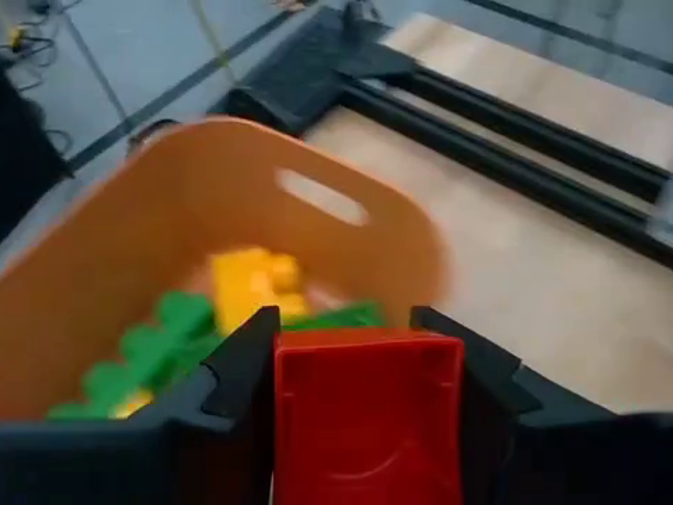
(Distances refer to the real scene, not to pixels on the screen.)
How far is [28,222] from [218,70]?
91.9 centimetres

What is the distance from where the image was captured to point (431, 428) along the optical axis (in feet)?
0.27

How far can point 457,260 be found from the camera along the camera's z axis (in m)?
0.35

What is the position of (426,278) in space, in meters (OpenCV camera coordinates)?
(0.045, 0.013, 0.236)

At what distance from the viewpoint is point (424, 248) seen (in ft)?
0.78

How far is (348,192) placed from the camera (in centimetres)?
26.2

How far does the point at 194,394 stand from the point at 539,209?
37.2cm

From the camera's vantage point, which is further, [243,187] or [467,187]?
[467,187]

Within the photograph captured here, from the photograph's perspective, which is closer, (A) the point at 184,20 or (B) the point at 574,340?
(B) the point at 574,340

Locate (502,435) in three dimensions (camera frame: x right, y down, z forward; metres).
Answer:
(0.023, 0.026, 0.065)

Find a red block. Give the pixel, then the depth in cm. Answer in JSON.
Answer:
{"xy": [366, 407], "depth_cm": 8.1}

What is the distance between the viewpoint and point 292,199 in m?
0.30

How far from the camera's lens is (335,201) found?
11.21 inches

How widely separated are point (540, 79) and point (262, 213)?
1.061 feet

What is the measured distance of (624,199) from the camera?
1.235 feet

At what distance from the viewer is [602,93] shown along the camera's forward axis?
45.1 cm

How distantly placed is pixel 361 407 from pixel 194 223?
0.858 feet

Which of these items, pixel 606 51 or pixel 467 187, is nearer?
pixel 467 187
